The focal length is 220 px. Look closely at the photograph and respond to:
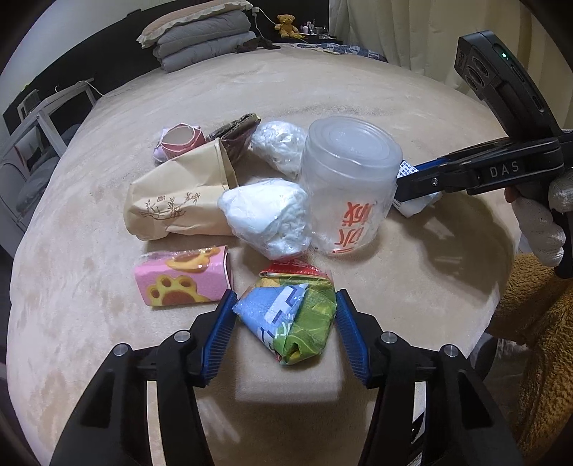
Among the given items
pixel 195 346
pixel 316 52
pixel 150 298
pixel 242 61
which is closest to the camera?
pixel 195 346

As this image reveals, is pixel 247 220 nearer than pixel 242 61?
Yes

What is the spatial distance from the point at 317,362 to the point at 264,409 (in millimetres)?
41

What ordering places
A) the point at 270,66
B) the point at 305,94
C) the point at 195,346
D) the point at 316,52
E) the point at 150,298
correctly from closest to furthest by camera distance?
the point at 195,346 → the point at 150,298 → the point at 305,94 → the point at 270,66 → the point at 316,52

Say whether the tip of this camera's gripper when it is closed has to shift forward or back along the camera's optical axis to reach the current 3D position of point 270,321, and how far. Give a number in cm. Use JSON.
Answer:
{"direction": "back", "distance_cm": 3.3}

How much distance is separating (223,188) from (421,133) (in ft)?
0.911

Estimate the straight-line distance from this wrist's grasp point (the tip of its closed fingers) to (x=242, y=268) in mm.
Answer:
37

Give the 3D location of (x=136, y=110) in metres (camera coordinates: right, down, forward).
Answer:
(-0.379, -0.323, 0.387)

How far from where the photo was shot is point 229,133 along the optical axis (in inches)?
6.30

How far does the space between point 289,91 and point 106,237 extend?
349 millimetres

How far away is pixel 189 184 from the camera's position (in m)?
0.140

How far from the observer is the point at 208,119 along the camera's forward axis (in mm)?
266

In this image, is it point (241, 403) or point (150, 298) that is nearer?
point (241, 403)

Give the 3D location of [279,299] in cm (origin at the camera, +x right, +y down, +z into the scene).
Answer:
(-0.4, 3.0, 10.7)

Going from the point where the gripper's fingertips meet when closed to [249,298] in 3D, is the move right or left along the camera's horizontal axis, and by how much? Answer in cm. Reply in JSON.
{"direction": "left", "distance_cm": 1.9}

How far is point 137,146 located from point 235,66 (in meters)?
0.515

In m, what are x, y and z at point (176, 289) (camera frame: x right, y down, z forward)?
(-0.067, 0.030, 0.119)

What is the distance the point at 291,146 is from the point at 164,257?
0.430 feet

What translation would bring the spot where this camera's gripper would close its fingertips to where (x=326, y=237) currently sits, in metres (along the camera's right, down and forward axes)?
(0.025, -0.036, 0.011)

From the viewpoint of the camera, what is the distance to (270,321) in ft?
0.320

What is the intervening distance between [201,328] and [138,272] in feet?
0.215

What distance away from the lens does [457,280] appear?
14.2 cm

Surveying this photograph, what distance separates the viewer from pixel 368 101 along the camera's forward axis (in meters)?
0.302

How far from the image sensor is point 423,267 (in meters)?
0.149

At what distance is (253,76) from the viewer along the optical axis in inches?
16.32

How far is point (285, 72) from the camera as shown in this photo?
41.6 centimetres

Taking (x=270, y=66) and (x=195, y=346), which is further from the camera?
(x=270, y=66)
